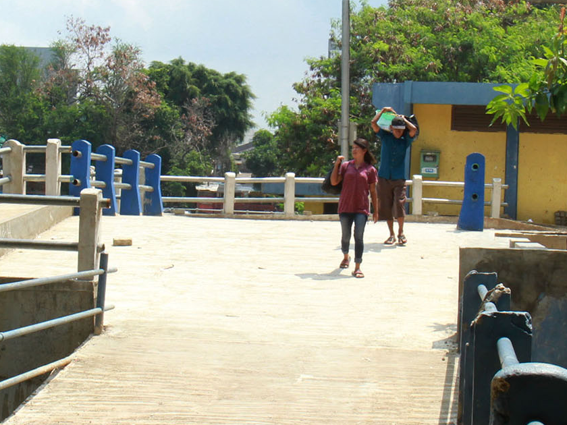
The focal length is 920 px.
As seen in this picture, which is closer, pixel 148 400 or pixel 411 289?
pixel 148 400

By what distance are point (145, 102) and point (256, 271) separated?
41644 mm

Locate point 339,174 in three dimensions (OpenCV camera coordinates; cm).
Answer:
(71, -49, 1186)

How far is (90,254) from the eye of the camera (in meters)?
7.94

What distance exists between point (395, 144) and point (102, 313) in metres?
7.28

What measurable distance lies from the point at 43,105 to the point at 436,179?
3417cm

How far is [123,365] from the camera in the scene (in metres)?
6.76

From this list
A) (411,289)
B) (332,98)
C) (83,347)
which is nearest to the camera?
(83,347)

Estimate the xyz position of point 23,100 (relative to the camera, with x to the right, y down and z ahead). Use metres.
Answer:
(-17.13, -7.40, 60.14)

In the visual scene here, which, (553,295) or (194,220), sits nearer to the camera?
(553,295)

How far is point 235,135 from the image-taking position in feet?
218

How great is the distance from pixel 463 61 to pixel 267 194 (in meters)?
13.7

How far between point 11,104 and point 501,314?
6087 cm

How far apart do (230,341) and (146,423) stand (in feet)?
7.04

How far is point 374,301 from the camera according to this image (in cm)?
981

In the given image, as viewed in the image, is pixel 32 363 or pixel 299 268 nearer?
pixel 32 363

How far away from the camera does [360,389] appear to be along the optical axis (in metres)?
6.44

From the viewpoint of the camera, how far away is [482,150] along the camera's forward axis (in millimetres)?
27140

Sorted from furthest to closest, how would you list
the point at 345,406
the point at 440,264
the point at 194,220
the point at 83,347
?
the point at 194,220 → the point at 440,264 → the point at 83,347 → the point at 345,406

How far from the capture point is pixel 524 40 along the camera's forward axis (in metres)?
35.4

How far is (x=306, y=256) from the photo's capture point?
13.3 m

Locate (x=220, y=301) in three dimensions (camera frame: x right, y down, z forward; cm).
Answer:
(-65, 93, 951)

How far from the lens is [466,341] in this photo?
177 inches
